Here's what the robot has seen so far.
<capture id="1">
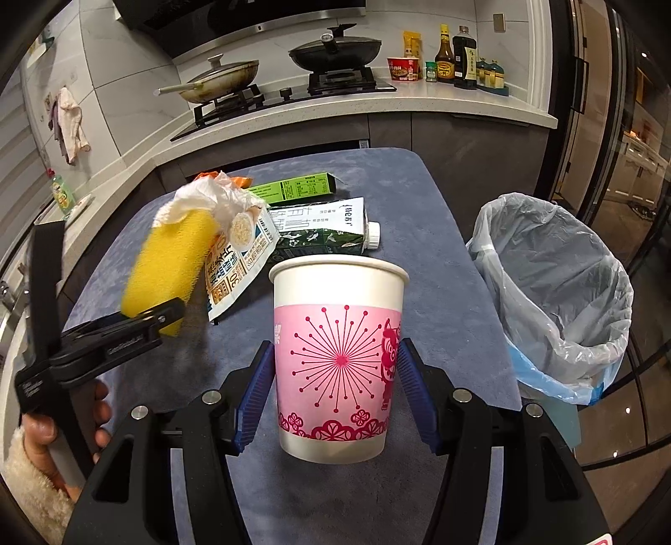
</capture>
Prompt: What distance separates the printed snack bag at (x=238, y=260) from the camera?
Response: approx. 9.4 inches

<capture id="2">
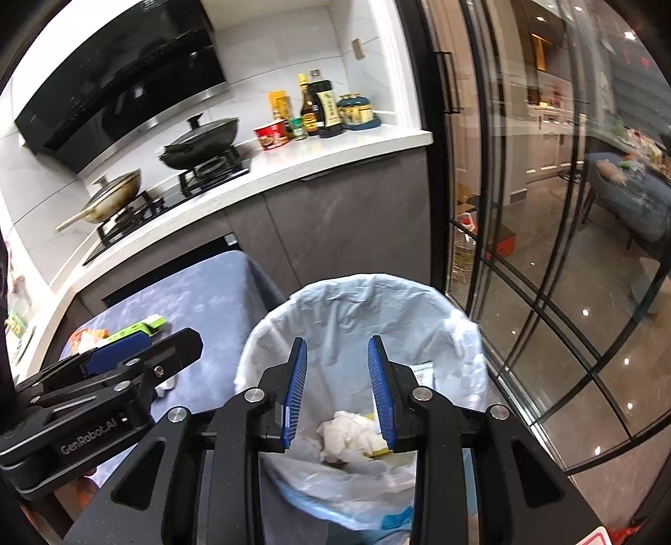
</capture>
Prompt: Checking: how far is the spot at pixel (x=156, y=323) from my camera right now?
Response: approx. 12.5 inches

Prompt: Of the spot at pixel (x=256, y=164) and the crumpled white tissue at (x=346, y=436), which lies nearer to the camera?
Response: the crumpled white tissue at (x=346, y=436)

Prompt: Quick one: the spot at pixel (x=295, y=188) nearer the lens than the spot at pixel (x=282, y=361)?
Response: no

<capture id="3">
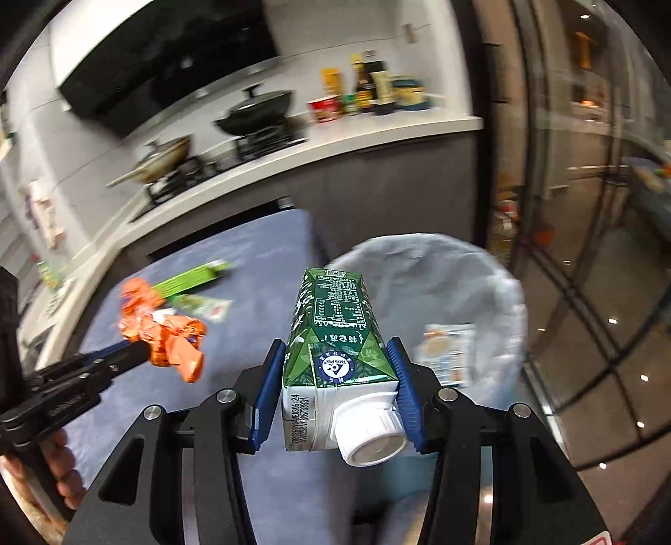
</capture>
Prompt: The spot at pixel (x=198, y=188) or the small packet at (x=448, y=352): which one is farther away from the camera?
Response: the spot at pixel (x=198, y=188)

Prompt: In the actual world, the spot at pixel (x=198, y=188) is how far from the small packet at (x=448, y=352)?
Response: approx. 32.0 inches

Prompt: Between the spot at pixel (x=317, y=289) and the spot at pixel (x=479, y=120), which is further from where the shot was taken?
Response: the spot at pixel (x=479, y=120)

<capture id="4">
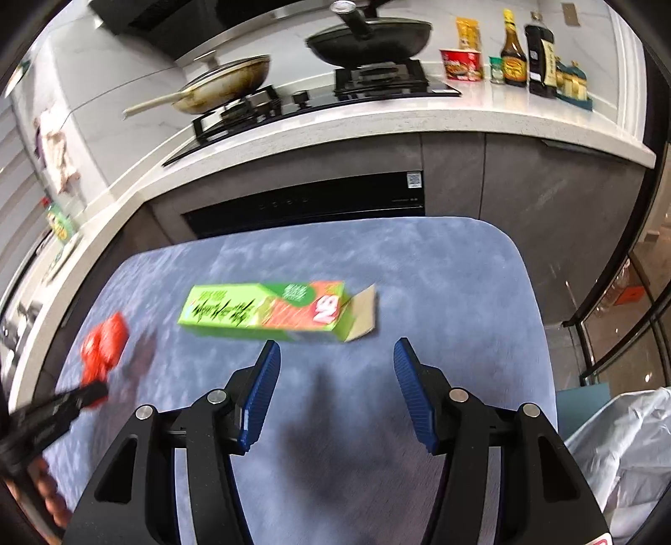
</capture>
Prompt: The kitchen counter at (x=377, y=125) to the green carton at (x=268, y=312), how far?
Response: approx. 13.6 inches

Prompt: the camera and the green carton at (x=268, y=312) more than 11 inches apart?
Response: no

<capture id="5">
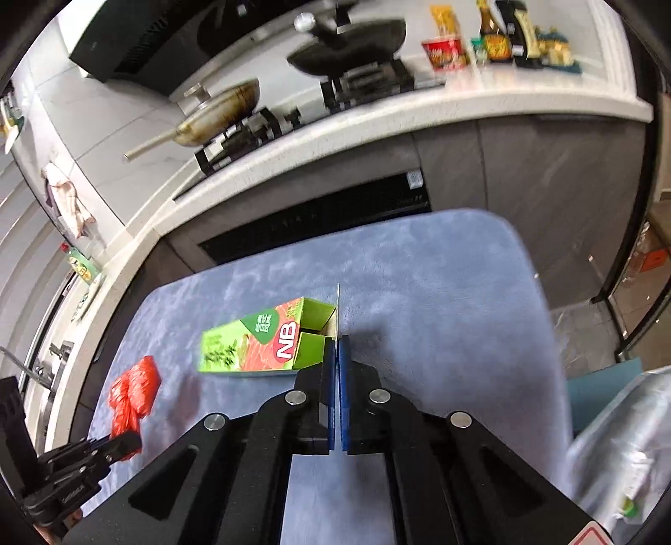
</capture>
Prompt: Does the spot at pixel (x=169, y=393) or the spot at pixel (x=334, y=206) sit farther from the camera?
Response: the spot at pixel (x=334, y=206)

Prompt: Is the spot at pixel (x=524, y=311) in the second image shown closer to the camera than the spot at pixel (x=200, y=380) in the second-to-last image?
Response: no

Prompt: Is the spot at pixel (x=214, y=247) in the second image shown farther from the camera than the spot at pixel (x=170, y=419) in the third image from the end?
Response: yes

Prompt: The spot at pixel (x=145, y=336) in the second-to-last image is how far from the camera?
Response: approx. 9.4 inches

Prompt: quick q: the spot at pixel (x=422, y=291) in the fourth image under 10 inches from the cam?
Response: yes

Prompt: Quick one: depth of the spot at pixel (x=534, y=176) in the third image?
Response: approx. 20.3 inches

